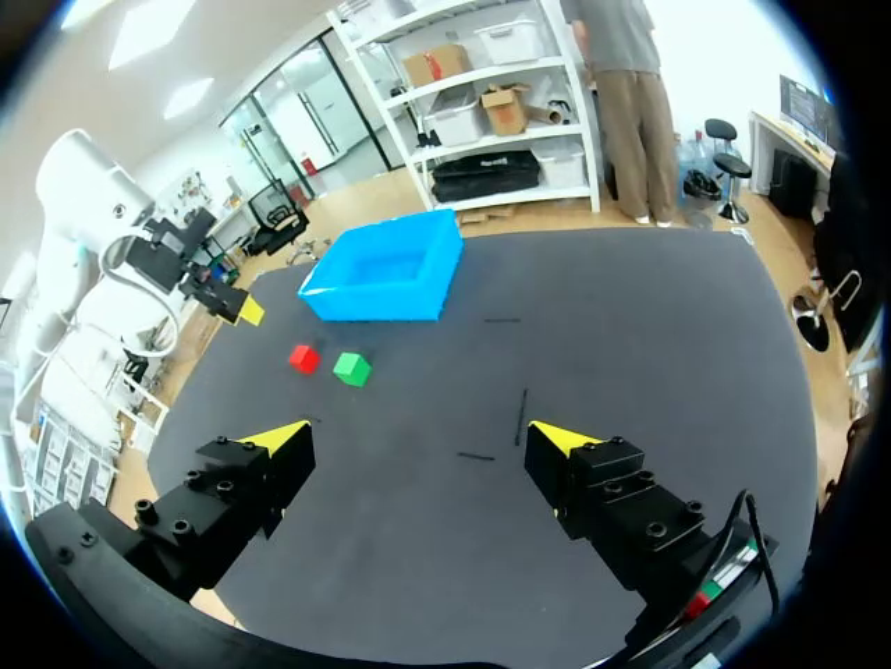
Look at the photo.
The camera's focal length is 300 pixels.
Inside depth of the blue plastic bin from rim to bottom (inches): 3 inches
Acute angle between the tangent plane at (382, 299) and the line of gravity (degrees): 3°
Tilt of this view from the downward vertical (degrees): 43°
